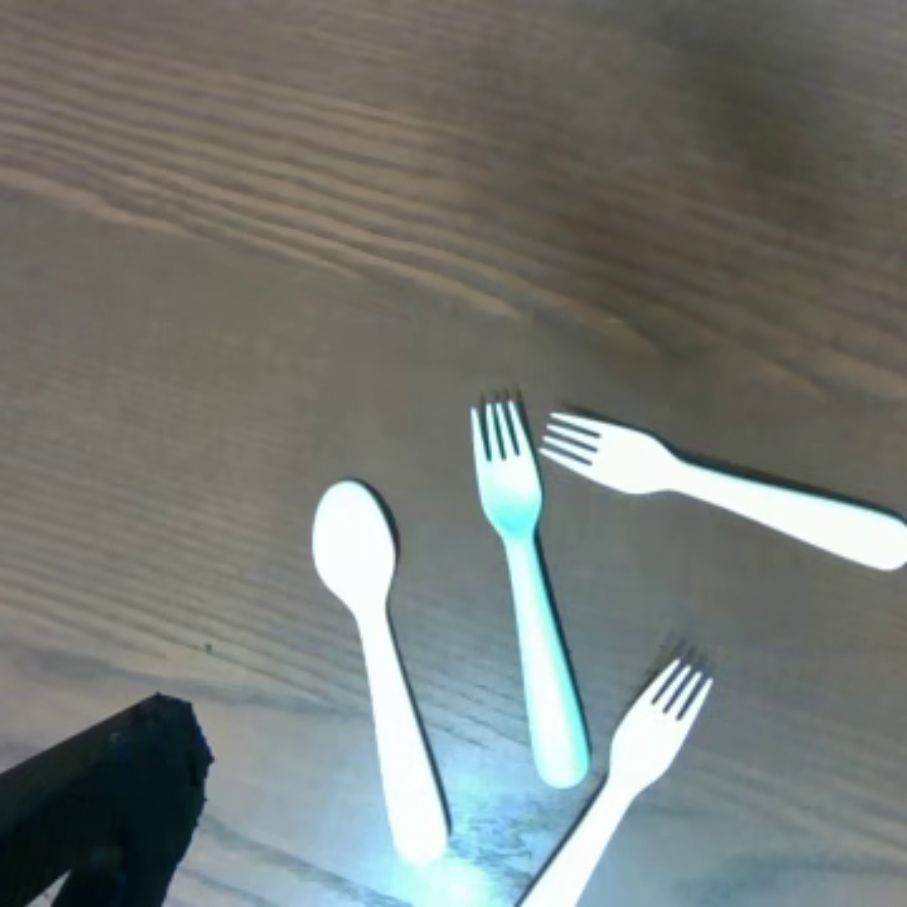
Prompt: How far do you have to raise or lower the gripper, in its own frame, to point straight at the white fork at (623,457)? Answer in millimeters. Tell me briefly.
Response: Go 83 mm down.

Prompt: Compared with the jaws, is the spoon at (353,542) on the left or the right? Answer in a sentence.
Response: To center on the spoon at (353,542), the arm must translate left.

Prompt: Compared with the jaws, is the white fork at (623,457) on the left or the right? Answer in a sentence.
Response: To center on the white fork at (623,457), the arm must translate right.

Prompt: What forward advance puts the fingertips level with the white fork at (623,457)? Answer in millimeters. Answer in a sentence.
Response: Counting only the direction the gripper points, the white fork at (623,457) is ahead of the jaw tips by 243 mm.

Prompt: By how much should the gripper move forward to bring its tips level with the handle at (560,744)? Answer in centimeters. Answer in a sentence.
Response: Along where the gripper points, the separation between its tips and the handle at (560,744) is 17.9 cm.

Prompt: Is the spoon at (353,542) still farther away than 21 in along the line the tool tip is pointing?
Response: No.

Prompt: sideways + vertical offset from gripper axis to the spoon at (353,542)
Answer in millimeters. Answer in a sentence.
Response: It's 94 mm left and 115 mm down in the gripper's frame.

